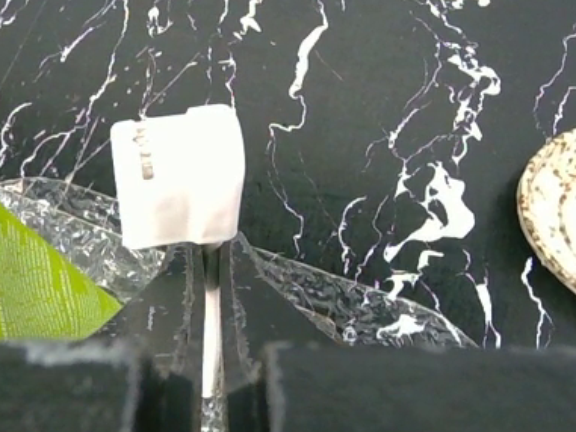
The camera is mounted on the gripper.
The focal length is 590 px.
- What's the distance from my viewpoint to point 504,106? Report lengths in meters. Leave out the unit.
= 0.322
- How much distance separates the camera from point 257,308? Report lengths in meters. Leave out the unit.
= 0.096
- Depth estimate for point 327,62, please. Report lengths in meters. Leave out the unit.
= 0.327
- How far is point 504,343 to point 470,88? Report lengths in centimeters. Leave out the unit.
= 13.2
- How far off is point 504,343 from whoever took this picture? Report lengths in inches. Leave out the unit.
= 11.3
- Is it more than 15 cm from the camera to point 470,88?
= yes
